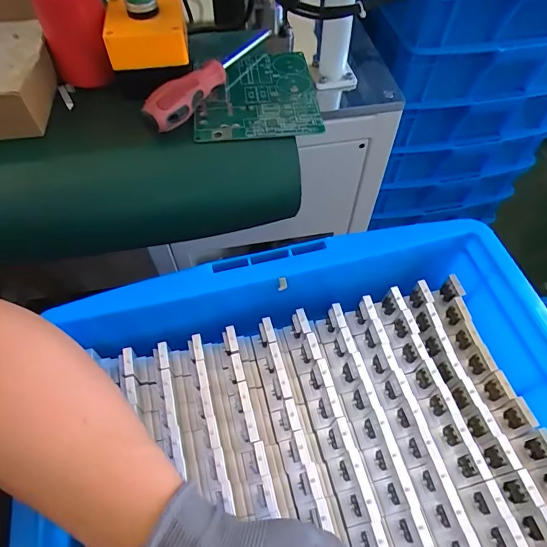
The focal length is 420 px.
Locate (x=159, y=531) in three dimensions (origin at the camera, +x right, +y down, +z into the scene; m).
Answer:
(-0.059, 0.134, 0.218)

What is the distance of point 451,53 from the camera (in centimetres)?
72.9

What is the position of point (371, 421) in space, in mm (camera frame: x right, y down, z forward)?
(82, 123, 349)

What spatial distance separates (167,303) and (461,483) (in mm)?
289

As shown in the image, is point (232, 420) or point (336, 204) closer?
point (232, 420)

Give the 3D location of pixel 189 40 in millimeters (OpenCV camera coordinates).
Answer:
(-100, -277, 490)

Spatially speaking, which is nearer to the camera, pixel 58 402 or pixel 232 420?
pixel 58 402

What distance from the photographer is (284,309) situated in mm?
394

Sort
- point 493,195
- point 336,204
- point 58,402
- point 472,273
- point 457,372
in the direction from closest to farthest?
point 58,402
point 457,372
point 472,273
point 336,204
point 493,195

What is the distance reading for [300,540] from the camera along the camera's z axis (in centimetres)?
22.3

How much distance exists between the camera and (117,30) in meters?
0.365

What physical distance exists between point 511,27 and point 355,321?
0.641 metres

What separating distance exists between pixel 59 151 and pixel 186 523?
0.331 meters

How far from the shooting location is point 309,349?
1.231ft

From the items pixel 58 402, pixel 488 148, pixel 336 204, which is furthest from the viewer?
pixel 488 148

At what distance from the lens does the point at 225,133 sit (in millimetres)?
390

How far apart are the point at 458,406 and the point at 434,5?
638 mm

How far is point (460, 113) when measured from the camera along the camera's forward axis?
2.775 ft

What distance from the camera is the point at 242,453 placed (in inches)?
14.10

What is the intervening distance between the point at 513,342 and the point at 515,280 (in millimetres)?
57

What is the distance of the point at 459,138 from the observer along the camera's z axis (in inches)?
35.31

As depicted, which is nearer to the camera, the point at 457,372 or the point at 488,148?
the point at 457,372

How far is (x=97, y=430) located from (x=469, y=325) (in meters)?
0.320
